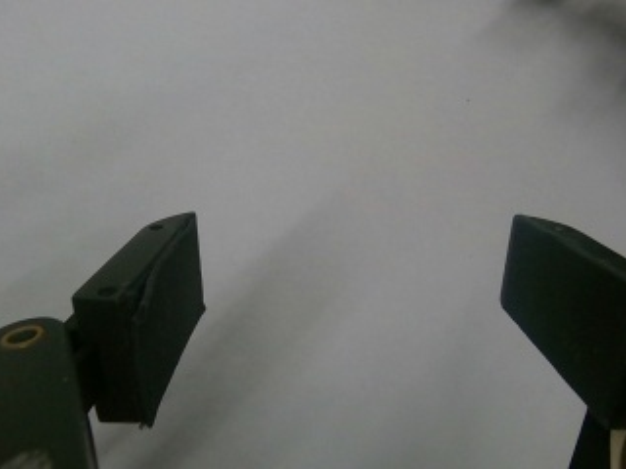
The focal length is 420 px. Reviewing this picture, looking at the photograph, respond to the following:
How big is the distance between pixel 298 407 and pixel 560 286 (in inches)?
3.36

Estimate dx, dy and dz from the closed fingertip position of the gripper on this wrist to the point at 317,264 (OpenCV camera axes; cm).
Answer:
(-0.7, 0.5, 4.6)

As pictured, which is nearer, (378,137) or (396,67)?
(378,137)

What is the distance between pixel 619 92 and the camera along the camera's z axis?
27.7 centimetres

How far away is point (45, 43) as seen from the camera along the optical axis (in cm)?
16.8

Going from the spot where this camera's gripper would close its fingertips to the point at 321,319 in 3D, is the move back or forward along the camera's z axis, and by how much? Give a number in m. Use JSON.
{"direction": "forward", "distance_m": 0.036}

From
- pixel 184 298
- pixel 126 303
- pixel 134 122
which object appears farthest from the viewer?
pixel 134 122

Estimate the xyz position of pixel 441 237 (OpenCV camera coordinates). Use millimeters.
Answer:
(54, 1, 181)

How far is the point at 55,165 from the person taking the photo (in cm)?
14.7

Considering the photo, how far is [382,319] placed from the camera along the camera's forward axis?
15.6cm

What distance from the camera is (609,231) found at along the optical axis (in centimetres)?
21.3

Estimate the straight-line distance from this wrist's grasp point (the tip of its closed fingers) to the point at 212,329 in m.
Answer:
0.054

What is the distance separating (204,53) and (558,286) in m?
0.171

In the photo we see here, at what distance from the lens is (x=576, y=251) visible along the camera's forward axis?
0.081m

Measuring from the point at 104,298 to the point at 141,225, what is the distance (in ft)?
0.280

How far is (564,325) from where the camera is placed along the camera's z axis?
8.4cm

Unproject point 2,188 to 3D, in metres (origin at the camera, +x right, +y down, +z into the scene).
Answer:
(-0.103, -0.015, 0.138)

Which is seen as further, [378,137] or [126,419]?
[378,137]

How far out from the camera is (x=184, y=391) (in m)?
0.126

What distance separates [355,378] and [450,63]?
0.187 metres

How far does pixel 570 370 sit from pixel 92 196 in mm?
147

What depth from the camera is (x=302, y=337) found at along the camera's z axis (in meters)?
0.144

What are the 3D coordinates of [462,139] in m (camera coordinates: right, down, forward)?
(0.075, -0.048, 0.214)

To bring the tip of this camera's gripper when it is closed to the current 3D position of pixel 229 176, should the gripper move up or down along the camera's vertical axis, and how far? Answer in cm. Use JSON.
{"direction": "up", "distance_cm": 2.9}

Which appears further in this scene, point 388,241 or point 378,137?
point 378,137

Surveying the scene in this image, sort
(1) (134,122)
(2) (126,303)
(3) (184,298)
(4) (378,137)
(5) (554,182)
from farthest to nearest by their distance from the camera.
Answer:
1. (5) (554,182)
2. (4) (378,137)
3. (1) (134,122)
4. (3) (184,298)
5. (2) (126,303)
